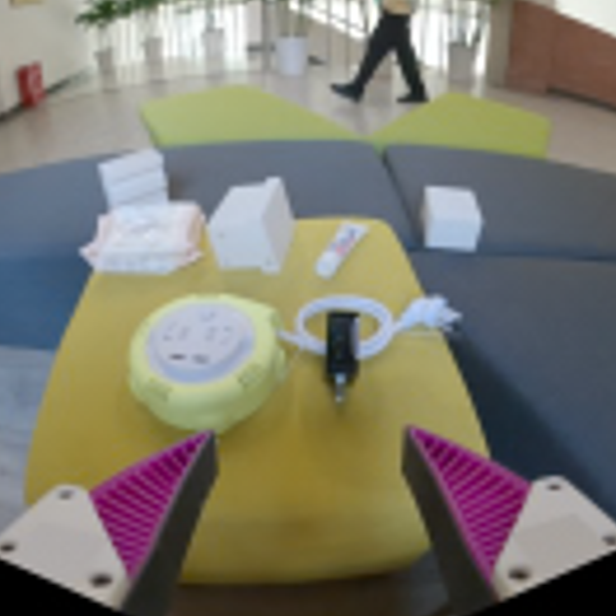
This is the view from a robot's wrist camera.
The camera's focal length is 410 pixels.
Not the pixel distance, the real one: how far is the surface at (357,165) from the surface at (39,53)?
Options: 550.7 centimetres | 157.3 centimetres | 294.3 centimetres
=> 550.7 centimetres
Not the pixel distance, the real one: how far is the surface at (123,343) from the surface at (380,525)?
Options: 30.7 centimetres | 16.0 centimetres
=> 30.7 centimetres
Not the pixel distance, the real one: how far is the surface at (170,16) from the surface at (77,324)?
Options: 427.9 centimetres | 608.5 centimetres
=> 608.5 centimetres
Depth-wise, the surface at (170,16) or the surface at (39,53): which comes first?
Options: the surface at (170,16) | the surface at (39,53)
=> the surface at (39,53)
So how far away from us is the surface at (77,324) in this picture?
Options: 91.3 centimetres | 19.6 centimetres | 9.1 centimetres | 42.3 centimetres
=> 42.3 centimetres
